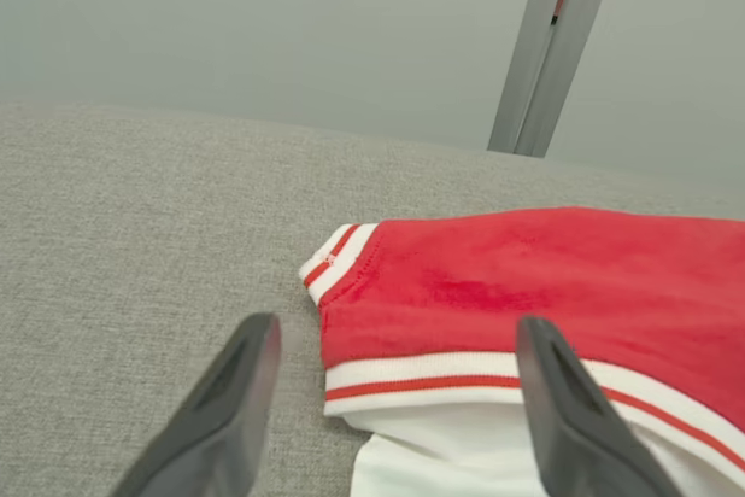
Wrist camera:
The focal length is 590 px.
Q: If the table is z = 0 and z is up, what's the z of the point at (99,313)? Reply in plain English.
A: It's 0.0 cm up.
